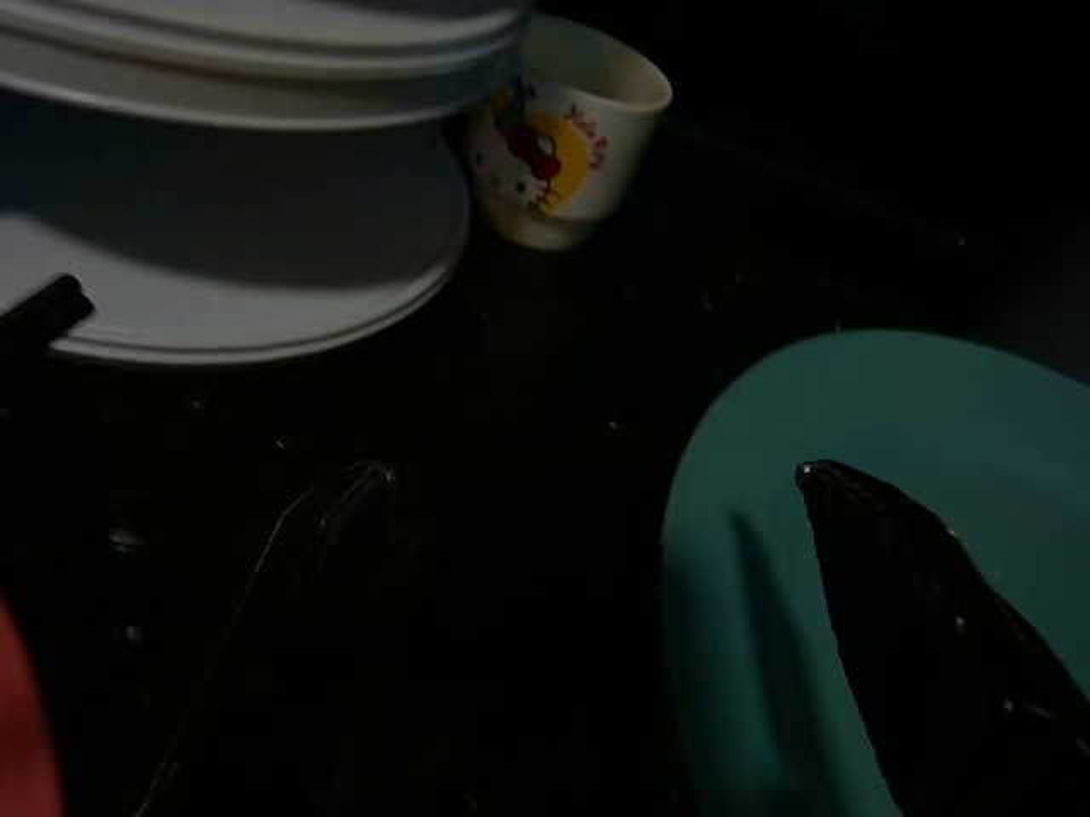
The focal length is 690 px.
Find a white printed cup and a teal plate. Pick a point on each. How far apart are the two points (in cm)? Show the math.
White printed cup: at (557, 140), depth ≈ 29.7 cm
Teal plate: at (975, 429), depth ≈ 20.6 cm
Offset in the image plane ≈ 17.4 cm
Depth offset = 29.7 − 20.6 = 9.1 cm
Distance = √(offset in the image plane² + depth offset²) = √(17.4² + 9.1²) = 19.6 cm
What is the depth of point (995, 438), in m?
0.21
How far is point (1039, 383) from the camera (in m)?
0.21
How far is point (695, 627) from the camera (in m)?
0.12
